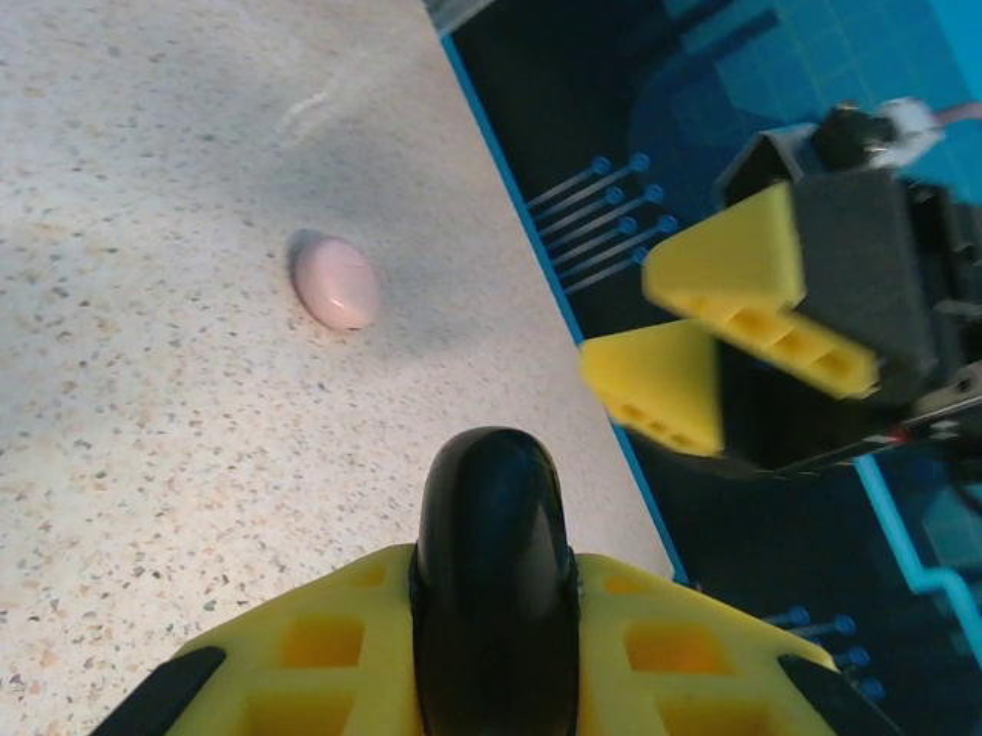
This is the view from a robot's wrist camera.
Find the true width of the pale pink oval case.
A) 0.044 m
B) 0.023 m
A

